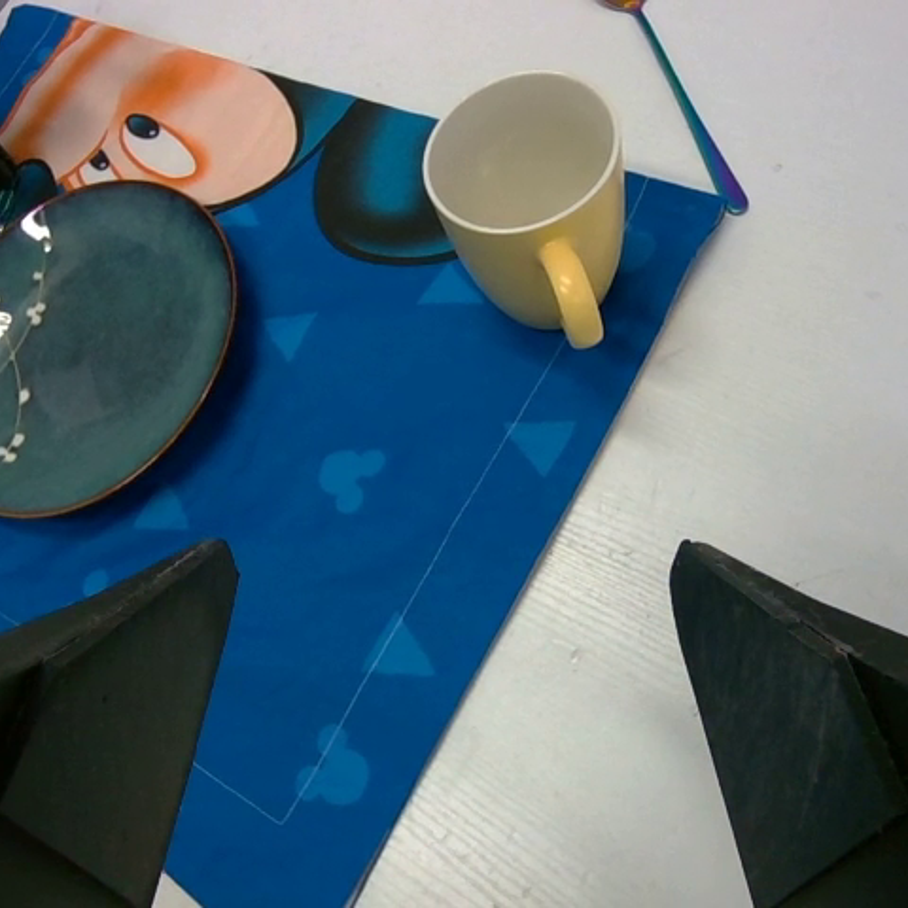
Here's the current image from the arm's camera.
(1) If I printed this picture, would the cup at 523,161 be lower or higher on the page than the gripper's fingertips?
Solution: Higher.
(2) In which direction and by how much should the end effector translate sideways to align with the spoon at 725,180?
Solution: Right: 14.1 cm.
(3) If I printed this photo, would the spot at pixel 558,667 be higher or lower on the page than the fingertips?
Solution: Lower.
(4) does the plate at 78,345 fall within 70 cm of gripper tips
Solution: Yes.
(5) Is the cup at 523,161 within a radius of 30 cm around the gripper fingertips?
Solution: Yes.
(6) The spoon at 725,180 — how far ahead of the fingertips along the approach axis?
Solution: 27.4 cm.
